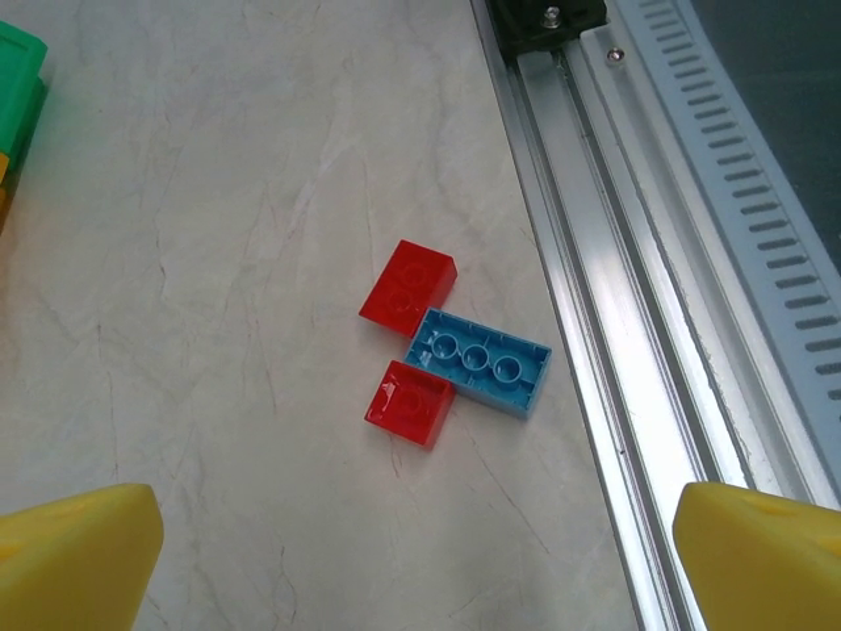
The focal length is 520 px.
**Question:** How much does the wrist need to advance for the fingertips to be even with the rail seen at (631, 303)? Answer in centimetres. Round it. Say it as you would aloud.
**Answer:** seventeen centimetres

**Question:** depth from camera for the blue lego seen at (477, 362)
Answer in centimetres. Round it. Say it as you would aloud.
**Answer:** twenty-five centimetres

**Question:** Are the gripper and the blue lego seen at (477, 362) aligned to within 3 centimetres?
**Answer:** no

**Question:** Sideways adjustment for the rail seen at (631, 303)? Answer in centimetres. Round it. Say it as you would aloud.
**Answer:** right: eleven centimetres

